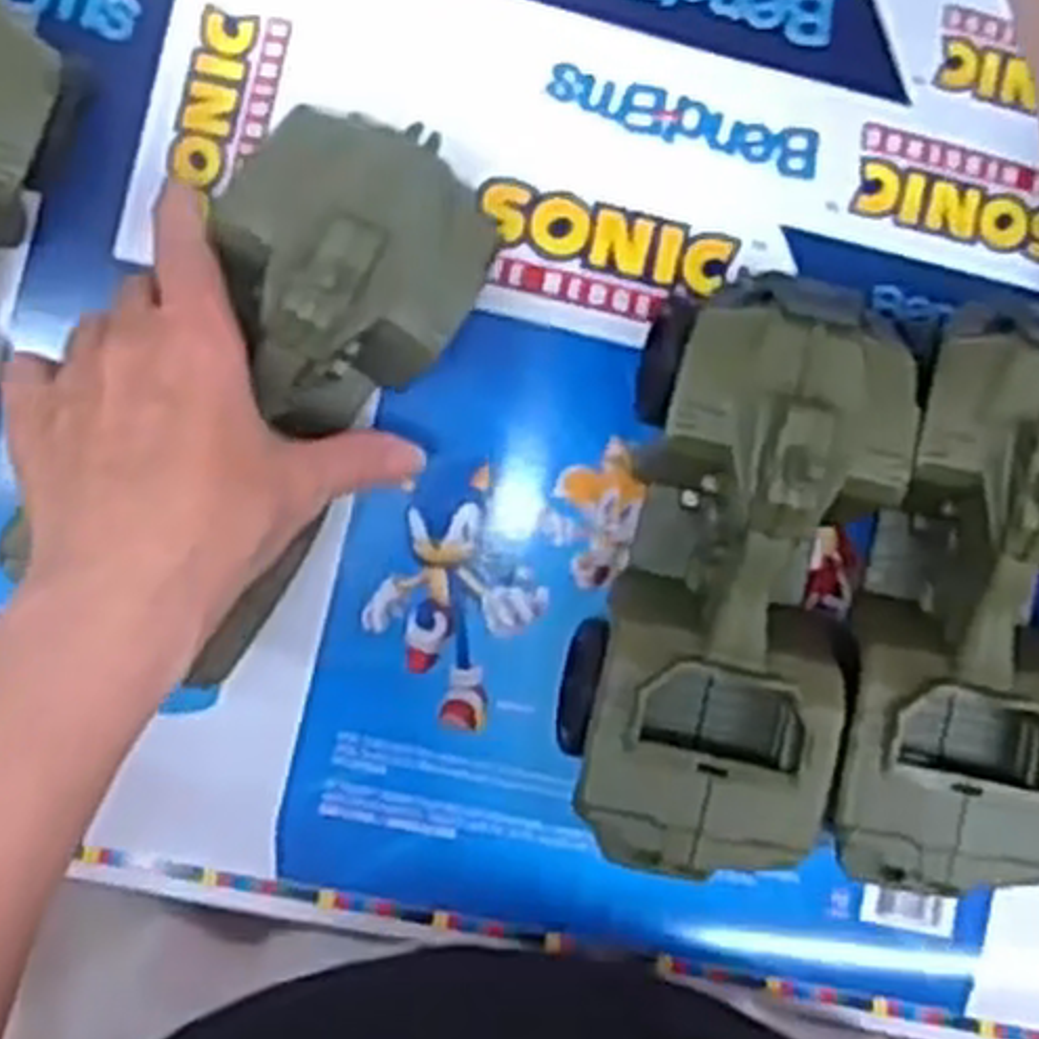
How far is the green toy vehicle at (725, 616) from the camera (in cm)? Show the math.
Edges: (811, 283), (663, 872)
Physical size ≈ 19.9 cm
Size in pixels = √((811 − 663)² + (872 − 283)²) = 607 px
Focal length ≈ 1500 px
Depth = focal length × physical size / size in pixels = 1500 × 19.9 / 607 = 49.2 cm
